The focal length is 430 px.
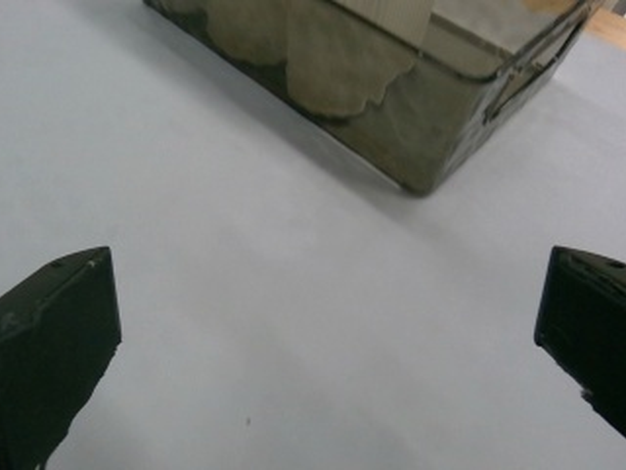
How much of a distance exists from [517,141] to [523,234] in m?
0.064

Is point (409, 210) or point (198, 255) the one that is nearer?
point (198, 255)

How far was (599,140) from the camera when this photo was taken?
25.8 cm

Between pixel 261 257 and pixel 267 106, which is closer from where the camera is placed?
pixel 261 257

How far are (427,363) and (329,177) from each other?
0.106 meters

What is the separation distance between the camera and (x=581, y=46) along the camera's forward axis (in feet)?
1.001

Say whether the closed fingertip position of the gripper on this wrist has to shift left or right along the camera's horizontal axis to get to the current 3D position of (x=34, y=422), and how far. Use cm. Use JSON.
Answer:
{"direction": "left", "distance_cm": 4.4}

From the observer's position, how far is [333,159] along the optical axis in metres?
0.237

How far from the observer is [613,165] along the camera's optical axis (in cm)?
24.8

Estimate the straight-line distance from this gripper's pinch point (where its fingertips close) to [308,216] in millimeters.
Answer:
106

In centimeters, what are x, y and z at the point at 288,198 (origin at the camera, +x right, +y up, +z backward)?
(-1.3, 1.9, -22.2)

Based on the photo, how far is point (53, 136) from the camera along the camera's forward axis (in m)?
0.234

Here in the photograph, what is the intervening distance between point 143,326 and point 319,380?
0.262 feet

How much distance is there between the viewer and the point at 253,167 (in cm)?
23.1

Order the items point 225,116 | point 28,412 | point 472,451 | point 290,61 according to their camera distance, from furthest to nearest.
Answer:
point 225,116 → point 290,61 → point 472,451 → point 28,412

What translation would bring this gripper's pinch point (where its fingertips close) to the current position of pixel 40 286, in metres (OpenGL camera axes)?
(-0.048, -0.002, 0.045)

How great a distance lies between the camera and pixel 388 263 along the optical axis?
20.6cm

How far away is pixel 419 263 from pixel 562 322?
12.2 centimetres

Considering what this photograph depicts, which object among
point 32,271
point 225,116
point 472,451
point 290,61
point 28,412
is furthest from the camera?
point 225,116

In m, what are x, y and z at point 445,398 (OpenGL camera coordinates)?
(0.054, -0.067, -0.176)

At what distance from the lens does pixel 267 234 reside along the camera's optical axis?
0.690 feet

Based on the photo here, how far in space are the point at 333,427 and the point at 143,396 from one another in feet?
0.253

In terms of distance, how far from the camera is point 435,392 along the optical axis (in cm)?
17.7

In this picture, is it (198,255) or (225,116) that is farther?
(225,116)

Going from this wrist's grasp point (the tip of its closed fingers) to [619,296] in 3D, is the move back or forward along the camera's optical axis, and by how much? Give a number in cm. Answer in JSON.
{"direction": "back", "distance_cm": 3.9}

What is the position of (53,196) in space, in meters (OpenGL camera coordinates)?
(-0.135, 0.020, -0.213)

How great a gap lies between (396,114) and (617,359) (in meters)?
0.144
